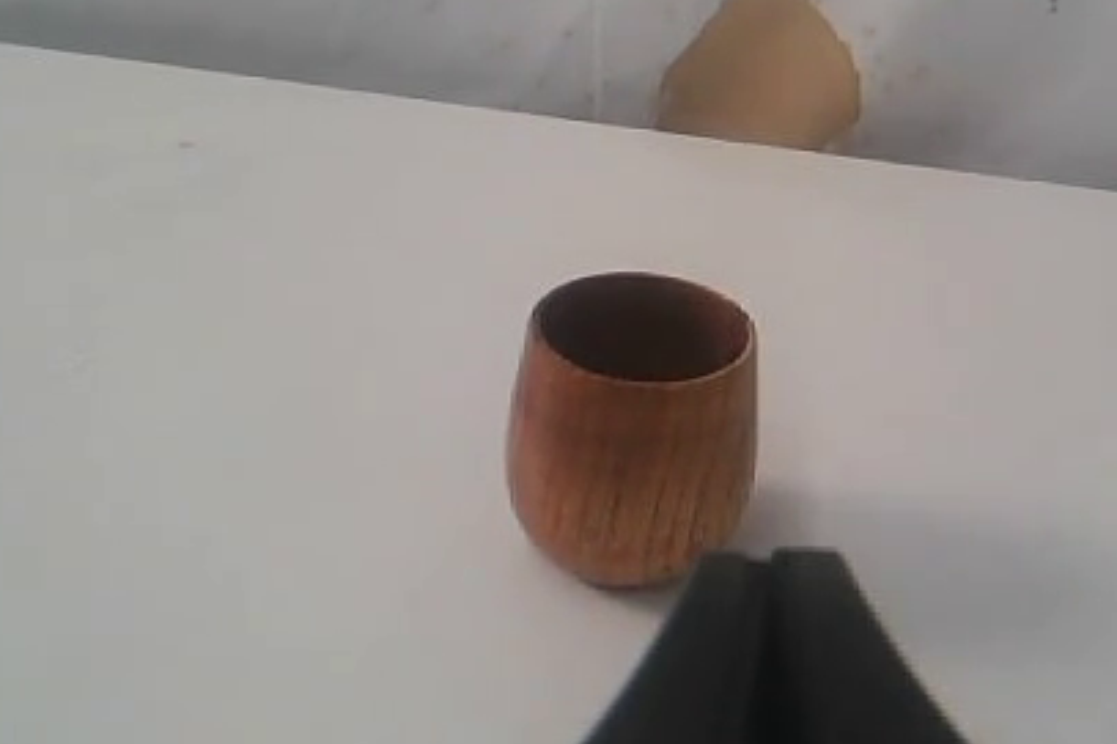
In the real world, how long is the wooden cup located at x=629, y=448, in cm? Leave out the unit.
9

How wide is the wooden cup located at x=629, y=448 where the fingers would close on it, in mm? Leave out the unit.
66

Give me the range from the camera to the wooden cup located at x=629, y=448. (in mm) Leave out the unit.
348

